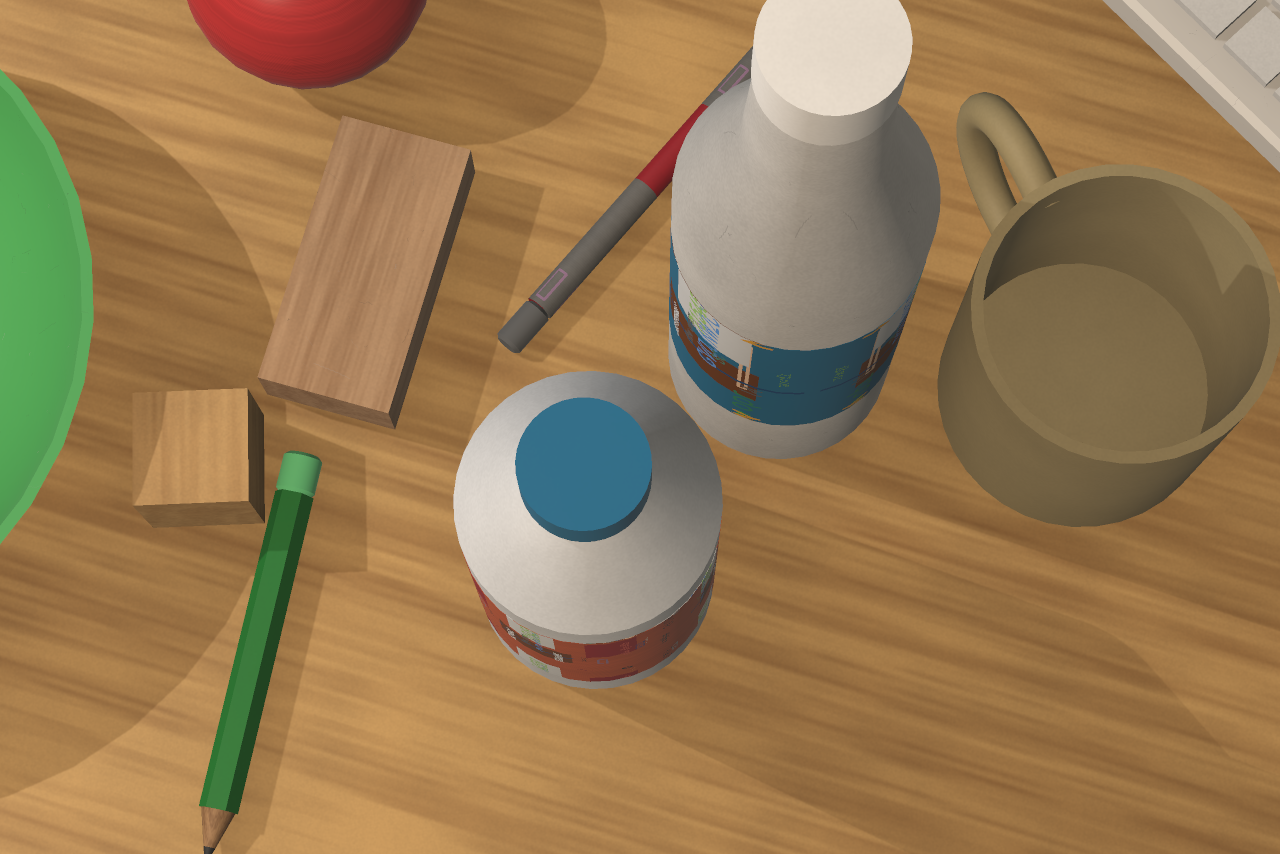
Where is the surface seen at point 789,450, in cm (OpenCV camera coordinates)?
(4.0, 0.6, 71.7)

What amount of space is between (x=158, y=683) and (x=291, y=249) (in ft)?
0.408

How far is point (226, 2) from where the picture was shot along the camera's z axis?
703 mm

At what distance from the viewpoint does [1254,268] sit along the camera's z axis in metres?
0.660

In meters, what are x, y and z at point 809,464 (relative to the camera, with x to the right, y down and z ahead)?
(0.046, 0.010, 0.727)

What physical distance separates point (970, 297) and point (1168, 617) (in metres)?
0.118

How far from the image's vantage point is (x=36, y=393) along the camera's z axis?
0.708 m

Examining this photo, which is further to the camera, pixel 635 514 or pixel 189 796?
pixel 189 796

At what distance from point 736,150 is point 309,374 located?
0.623ft

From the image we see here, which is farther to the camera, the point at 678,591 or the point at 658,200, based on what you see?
the point at 658,200

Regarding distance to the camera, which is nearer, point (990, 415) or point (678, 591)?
point (678, 591)

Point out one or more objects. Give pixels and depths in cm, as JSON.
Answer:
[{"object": "block", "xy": [367, 272], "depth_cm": 72.0}]

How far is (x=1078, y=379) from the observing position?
2.388 ft

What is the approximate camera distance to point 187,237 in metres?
0.742

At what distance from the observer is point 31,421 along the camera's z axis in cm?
70.5

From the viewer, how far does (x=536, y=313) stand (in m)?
0.729

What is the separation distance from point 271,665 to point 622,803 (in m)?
0.099

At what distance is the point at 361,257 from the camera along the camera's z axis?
721mm
